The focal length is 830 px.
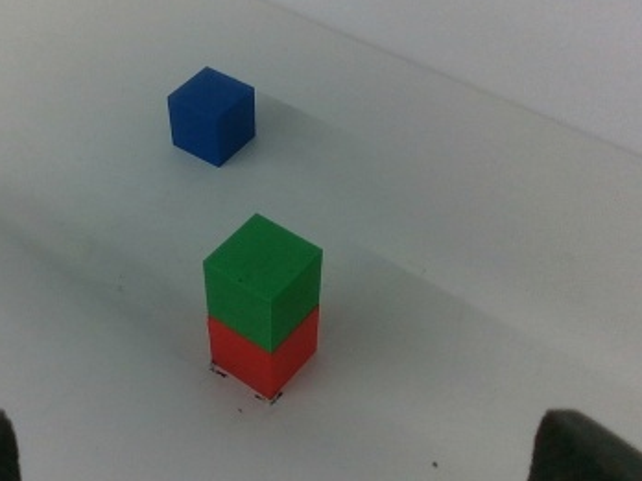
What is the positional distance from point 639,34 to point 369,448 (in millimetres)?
377

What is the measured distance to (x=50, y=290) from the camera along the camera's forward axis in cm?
56.8

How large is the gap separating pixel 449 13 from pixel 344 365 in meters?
0.350

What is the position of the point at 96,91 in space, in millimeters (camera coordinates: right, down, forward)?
(-199, -134, 729)

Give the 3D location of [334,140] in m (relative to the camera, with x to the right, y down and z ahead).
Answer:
(0.011, -0.083, 0.701)

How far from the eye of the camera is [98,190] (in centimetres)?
64.0

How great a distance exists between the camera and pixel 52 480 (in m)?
0.469

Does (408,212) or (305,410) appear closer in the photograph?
(305,410)

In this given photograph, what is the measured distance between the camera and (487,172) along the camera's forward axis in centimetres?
68.8

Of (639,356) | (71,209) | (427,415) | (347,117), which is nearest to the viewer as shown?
(427,415)

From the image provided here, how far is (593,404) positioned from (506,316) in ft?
0.260

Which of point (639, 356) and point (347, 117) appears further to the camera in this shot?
point (347, 117)

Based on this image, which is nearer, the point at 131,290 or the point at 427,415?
the point at 427,415

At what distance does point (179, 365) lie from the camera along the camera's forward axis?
53.2 cm

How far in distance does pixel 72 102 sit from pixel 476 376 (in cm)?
41.3

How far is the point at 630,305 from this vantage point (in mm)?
600

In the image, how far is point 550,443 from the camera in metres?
0.113

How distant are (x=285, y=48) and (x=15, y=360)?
0.406 meters

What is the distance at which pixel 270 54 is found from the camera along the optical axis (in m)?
0.784

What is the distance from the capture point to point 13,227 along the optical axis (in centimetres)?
60.7

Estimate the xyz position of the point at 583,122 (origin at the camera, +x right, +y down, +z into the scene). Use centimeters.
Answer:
(21.4, -9.7, 72.5)

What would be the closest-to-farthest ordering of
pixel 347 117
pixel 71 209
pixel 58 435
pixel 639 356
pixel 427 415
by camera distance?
pixel 58 435, pixel 427 415, pixel 639 356, pixel 71 209, pixel 347 117

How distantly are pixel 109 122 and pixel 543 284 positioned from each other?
1.215 ft
